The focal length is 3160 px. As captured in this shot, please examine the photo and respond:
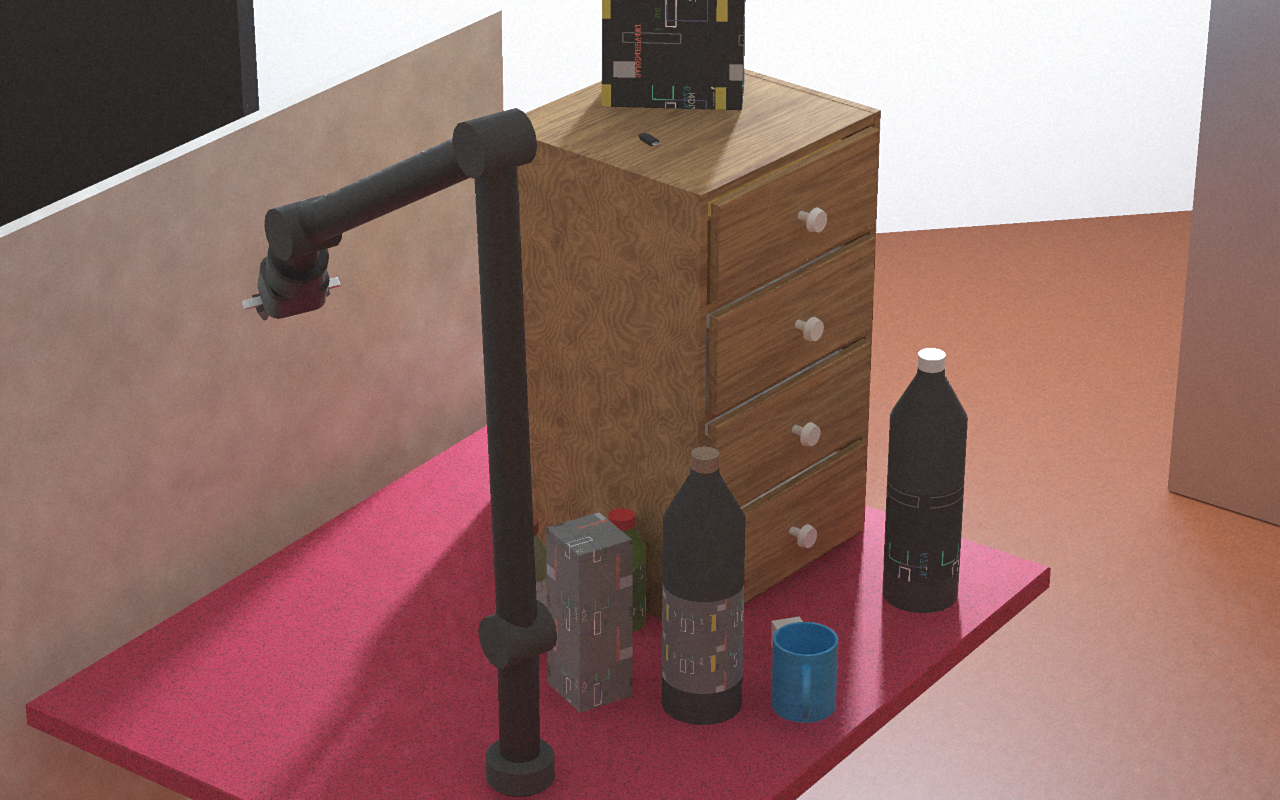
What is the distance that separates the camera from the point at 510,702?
128.89 inches

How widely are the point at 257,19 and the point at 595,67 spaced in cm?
66.4

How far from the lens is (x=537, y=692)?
3.28 metres

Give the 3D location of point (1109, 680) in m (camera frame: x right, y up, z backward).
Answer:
(0.730, -0.436, -4.922)

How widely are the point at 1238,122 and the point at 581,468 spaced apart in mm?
1879

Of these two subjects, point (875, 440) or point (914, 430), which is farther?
point (875, 440)

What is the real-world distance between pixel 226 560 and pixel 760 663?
0.68m

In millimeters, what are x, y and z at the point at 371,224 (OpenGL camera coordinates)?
(-326, 213, -3839)

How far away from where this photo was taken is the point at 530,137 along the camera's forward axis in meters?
3.02

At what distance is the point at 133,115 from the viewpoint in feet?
14.70

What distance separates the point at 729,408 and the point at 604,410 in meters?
0.15

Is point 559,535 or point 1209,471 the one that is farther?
point 1209,471

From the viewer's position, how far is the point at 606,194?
135.72 inches

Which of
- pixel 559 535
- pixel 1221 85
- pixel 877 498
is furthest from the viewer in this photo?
pixel 877 498

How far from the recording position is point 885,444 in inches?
221.19

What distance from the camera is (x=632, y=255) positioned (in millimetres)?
3454

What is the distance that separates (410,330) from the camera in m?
3.96
